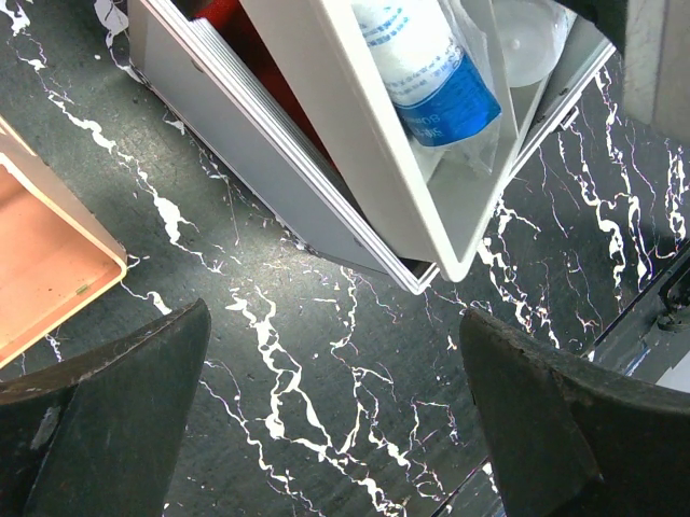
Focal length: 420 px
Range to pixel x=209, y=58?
About 14 cm.

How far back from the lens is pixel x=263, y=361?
About 29 cm.

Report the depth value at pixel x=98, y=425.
About 8 cm.

